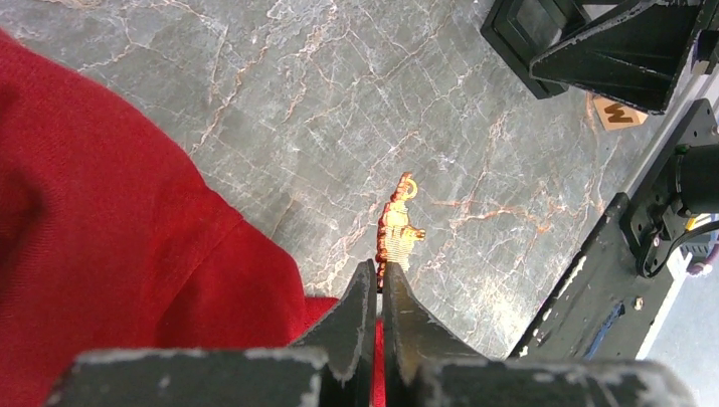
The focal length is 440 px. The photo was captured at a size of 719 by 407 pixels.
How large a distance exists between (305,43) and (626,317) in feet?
1.076

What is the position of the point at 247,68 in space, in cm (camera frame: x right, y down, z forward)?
(-5.0, -6.1, 20.2)

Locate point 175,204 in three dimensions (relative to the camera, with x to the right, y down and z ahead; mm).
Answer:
(-66, 1, 162)

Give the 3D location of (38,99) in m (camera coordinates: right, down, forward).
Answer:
(-0.062, -0.020, 0.088)

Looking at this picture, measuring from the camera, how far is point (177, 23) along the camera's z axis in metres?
0.188

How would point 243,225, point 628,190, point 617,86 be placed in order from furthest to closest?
point 628,190 > point 617,86 > point 243,225

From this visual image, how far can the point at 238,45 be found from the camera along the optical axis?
20.0 centimetres

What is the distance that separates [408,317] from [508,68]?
0.241m

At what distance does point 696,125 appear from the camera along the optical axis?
0.405m

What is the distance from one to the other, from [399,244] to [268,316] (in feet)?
0.207

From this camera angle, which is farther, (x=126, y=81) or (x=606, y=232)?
(x=606, y=232)

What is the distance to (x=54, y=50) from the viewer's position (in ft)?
0.550

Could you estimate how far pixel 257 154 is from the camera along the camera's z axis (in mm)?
202

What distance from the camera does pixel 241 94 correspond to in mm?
200

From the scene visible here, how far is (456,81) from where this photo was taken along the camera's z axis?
26.4 cm

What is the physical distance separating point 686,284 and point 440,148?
0.326m

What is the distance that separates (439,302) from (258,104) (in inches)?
5.80

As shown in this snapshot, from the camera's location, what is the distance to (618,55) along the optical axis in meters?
0.229

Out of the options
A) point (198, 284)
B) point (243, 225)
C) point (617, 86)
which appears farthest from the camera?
point (617, 86)

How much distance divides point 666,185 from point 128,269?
1.373ft

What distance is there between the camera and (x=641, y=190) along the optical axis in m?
0.360

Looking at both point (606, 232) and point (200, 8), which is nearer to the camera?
point (200, 8)

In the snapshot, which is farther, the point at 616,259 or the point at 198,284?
the point at 616,259
